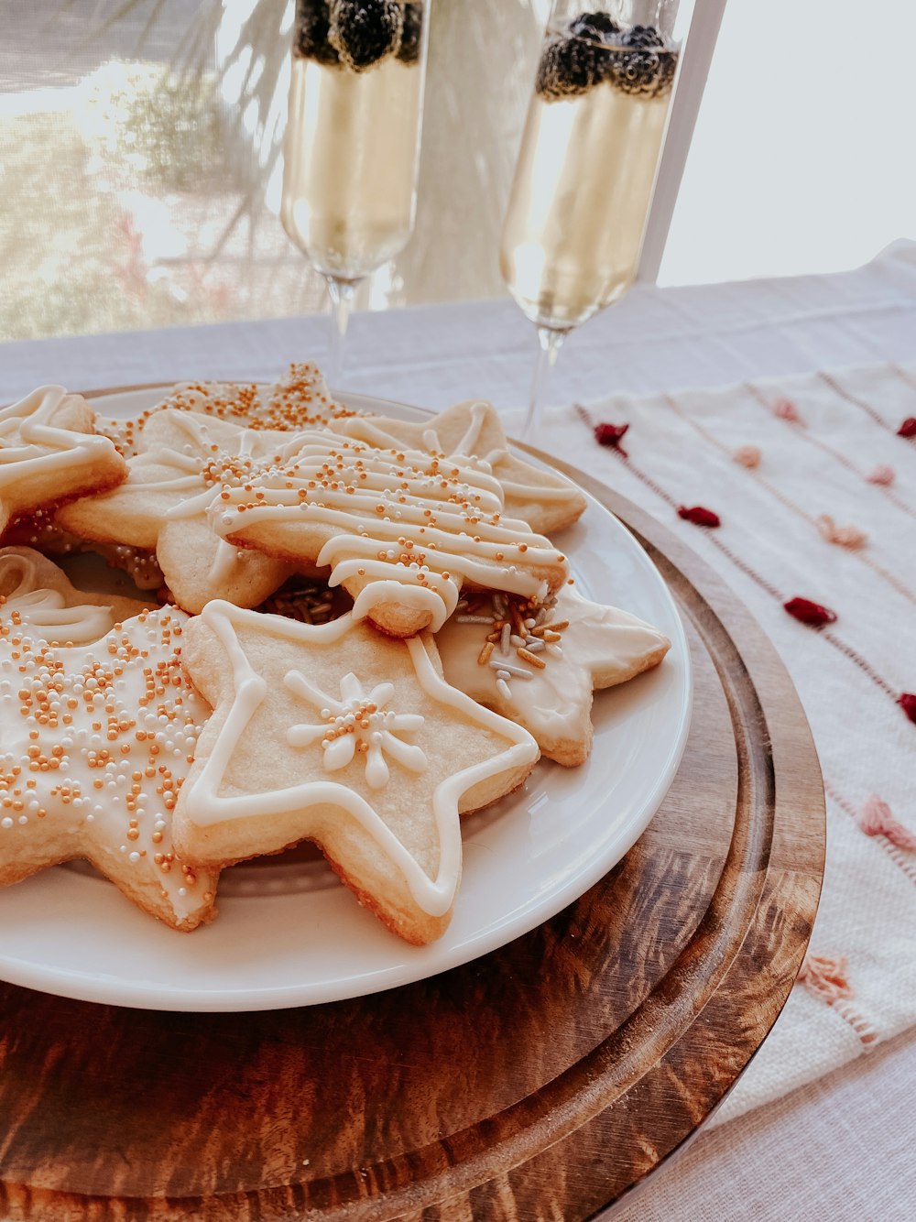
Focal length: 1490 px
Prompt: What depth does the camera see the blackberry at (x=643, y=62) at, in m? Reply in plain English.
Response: Its depth is about 0.452 m.

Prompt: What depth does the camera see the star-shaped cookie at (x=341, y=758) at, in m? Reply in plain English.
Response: Its depth is about 0.331 m.

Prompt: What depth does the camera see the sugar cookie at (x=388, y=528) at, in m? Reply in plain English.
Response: Its depth is about 0.375 m.

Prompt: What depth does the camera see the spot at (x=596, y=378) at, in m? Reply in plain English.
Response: Its depth is about 0.659 m.

